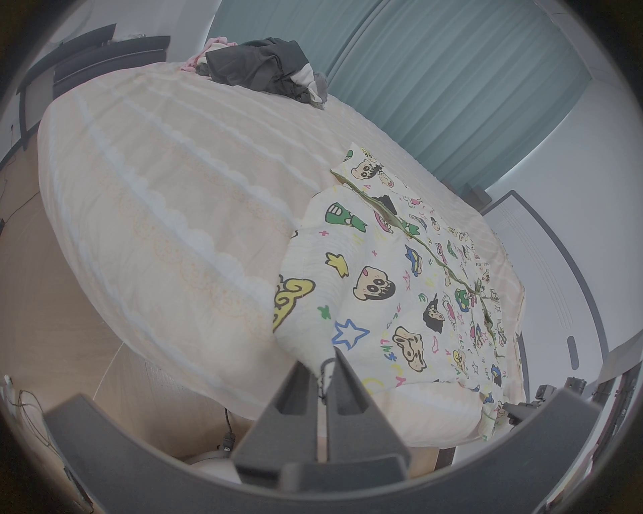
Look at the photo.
Question: camera to point (x=222, y=153) distance pls
Options: 37.0 cm | 24.9 cm | 16.7 cm
Answer: 16.7 cm

Question: Let me know the depth of point (x=403, y=147).
Options: 45.7 cm | 216.6 cm | 76.7 cm | 128.9 cm
Answer: 128.9 cm

Question: camera to point (x=247, y=212) distance pls
Options: 14.6 cm | 49.0 cm | 26.8 cm | 89.6 cm
Answer: 14.6 cm

Question: How far is point (x=403, y=147) away from point (x=247, y=212)?
Options: 363.7 cm | 167.7 cm | 535.5 cm | 247.0 cm
Answer: 167.7 cm

